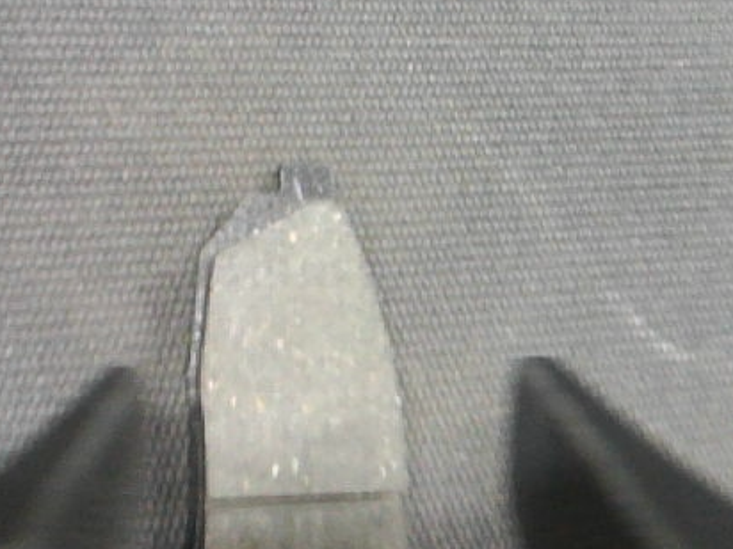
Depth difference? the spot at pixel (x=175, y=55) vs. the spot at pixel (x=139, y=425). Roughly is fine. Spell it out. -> forty-seven millimetres
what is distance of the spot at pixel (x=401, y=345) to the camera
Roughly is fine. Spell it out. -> one hundred sixty-eight millimetres
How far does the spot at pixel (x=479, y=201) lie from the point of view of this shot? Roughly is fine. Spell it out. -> one hundred seventy-five millimetres
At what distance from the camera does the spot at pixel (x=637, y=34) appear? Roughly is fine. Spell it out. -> one hundred eighty-eight millimetres
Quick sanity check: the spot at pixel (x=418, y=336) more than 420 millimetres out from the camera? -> no
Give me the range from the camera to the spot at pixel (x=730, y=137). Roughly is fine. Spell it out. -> one hundred ninety millimetres
